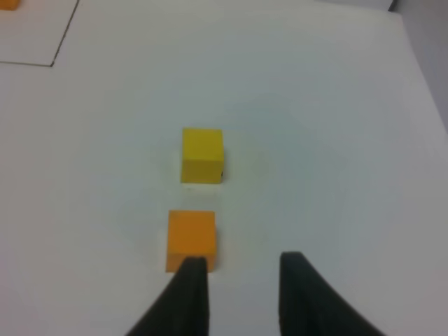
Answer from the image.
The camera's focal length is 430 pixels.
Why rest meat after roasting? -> Resting helps the meat hold on to its juices when it is cut.
0.08 metres wide hole, the yellow cube seen at (201, 153) pass or not -> yes
Camera-to-yellow cube seen at (201, 153) range (m)? -> 0.405 metres
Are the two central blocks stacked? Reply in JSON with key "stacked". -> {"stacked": false}
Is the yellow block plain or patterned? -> The yellow block is plain, with no visible pattern.
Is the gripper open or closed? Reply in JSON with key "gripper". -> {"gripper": "open"}
